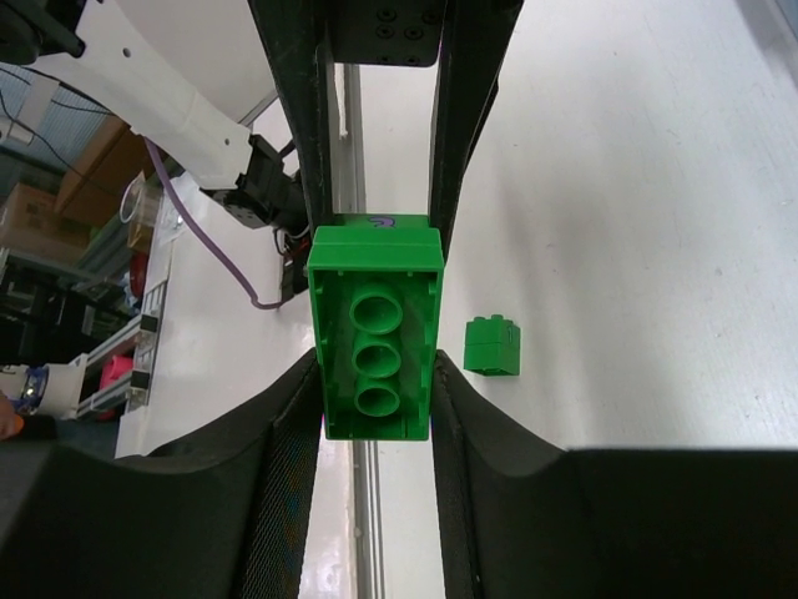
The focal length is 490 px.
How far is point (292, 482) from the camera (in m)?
0.10
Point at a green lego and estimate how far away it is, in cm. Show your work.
Position in the image: (375, 267)
Edges: (314, 327), (437, 327)
Size in pixels = 437 − 314 = 123 px
Actual size ≈ 3.1 cm
Distance from the camera = focal length × actual size ÷ size in pixels = 490 × 3.1 ÷ 123 = 12.3 cm
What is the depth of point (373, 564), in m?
0.42
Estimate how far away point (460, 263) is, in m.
0.46
